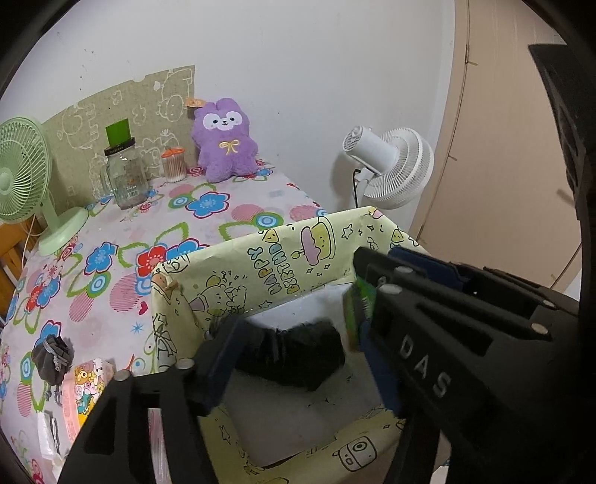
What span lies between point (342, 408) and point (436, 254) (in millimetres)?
1189

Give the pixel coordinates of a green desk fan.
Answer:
(22,171)

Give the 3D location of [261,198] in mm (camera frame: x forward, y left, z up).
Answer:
(398, 69, 111)

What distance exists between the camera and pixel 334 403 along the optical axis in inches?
6.22

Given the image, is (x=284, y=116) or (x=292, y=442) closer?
(x=292, y=442)

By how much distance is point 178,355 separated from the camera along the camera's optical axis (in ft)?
0.340

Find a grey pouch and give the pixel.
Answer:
(52, 357)

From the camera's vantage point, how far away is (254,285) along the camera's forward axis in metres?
0.181

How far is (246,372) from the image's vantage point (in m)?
0.167

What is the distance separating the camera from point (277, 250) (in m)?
0.174

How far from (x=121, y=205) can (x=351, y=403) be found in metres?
0.520

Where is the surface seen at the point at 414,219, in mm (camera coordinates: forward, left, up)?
(1182, -648, 231)

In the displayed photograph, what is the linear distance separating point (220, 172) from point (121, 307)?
1.086 feet

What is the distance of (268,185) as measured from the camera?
1.443 feet

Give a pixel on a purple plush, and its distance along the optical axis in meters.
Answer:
[224,142], 0.418 meters

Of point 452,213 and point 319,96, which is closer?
point 319,96

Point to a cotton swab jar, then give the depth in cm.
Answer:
(173, 166), 43.1 cm

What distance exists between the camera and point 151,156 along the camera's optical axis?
44.6 centimetres

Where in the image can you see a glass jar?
(125, 179)

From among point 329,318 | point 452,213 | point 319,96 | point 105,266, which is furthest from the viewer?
point 452,213

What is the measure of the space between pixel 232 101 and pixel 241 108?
0.147 ft

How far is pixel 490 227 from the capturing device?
0.744m

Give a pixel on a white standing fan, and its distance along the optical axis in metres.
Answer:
(391, 168), 0.605 metres
